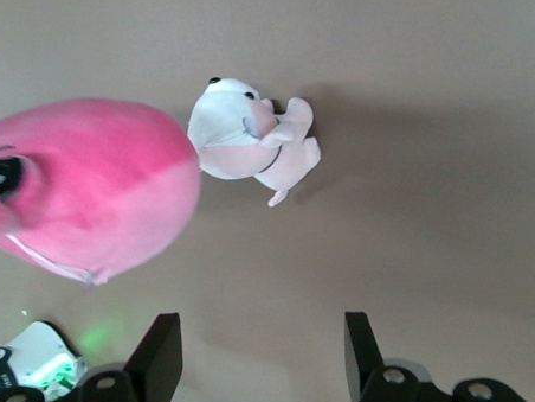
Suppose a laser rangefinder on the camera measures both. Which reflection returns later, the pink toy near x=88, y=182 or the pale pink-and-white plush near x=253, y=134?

the pale pink-and-white plush

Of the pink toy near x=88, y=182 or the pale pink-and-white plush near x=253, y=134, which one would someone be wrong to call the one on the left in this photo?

the pale pink-and-white plush

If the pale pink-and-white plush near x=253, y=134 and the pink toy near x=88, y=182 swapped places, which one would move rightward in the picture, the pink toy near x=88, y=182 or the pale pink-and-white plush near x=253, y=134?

the pink toy

